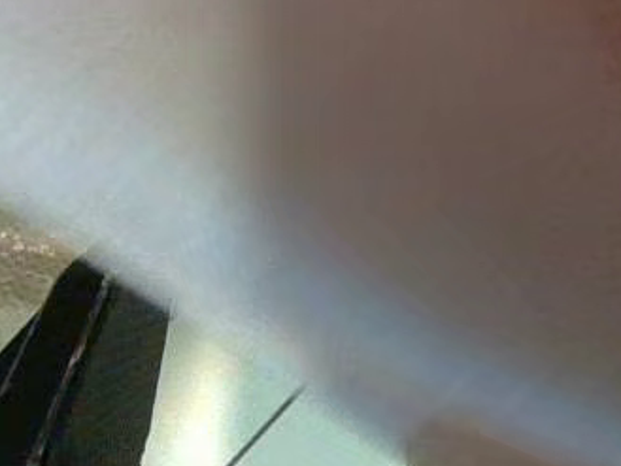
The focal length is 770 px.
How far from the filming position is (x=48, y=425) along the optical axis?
7.7 centimetres

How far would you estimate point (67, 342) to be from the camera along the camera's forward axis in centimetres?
8.5

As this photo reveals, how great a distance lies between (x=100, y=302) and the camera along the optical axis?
8.8cm

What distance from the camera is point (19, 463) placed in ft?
0.240

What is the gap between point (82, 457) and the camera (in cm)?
8.2

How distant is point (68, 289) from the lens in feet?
0.296
